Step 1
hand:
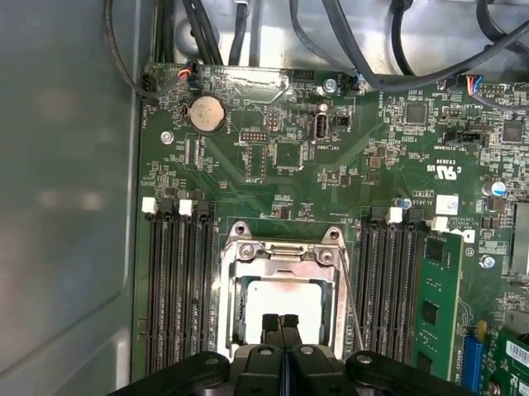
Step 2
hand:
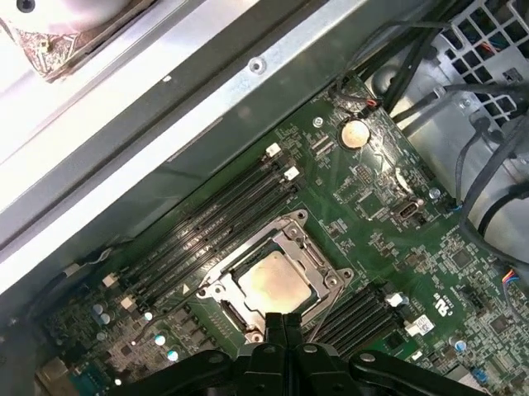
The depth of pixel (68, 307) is 24.8 cm.
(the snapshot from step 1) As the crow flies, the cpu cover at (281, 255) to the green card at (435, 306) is 8.7 cm.
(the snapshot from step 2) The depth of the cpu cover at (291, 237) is 23.7 cm.
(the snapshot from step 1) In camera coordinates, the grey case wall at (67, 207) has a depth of 13.3 cm.
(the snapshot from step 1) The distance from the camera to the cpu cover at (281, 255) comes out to 19.0 cm.
